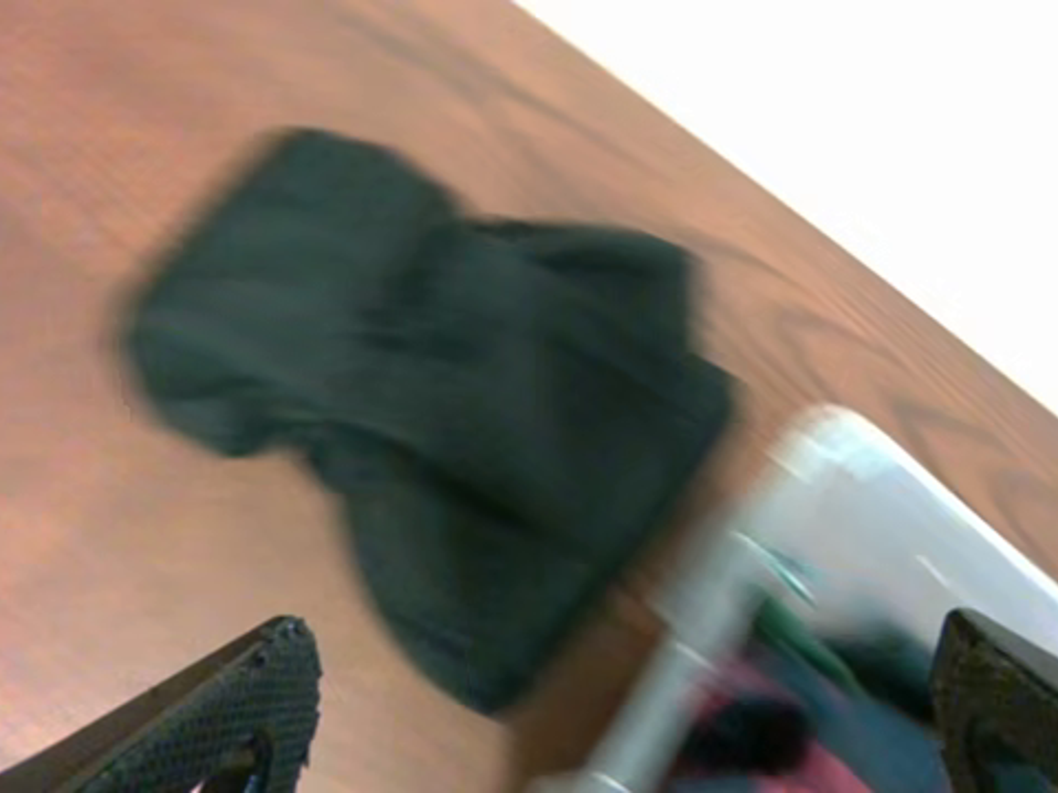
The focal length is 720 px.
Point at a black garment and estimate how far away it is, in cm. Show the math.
Position in the image: (382, 333)
Endpoints: (252, 174), (640, 543)
Size in pixels = √((640 - 252)² + (543 - 174)²) = 535 px
Actual size ≈ 26.9 cm
Depth = focal length × actual size / size in pixels = 720 × 26.9 / 535 = 36.2 cm
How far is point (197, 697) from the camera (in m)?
0.071
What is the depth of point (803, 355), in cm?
50.3
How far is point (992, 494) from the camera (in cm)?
51.7
